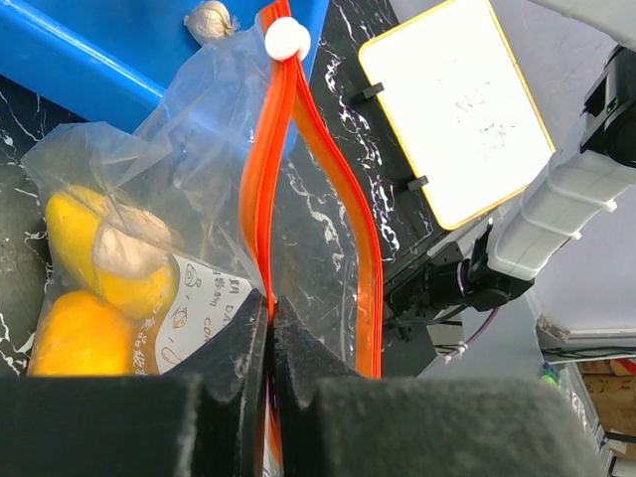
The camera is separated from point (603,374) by 2.653 metres.
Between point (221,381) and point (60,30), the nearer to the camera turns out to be point (221,381).
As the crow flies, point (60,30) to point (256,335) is 0.255 metres.
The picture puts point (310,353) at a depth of 0.088 metres.
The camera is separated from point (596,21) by 0.290 metres.
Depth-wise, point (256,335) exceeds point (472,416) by 0.067 metres.
